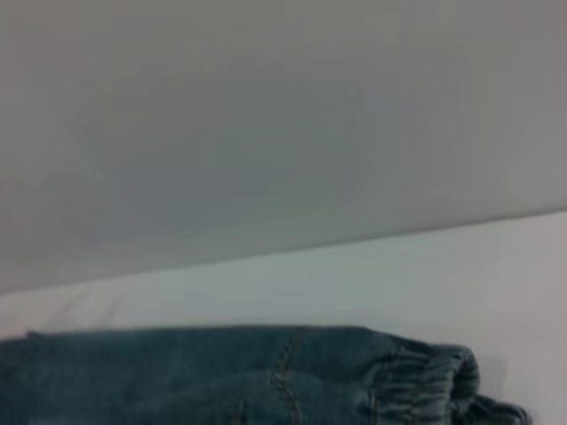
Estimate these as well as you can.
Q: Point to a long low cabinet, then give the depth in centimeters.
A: I can't see the long low cabinet here.
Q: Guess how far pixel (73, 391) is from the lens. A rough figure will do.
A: 46 cm.
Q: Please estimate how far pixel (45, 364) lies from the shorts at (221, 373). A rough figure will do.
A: 21 cm.
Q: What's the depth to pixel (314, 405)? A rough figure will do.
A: 32 cm.
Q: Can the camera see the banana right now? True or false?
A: False.
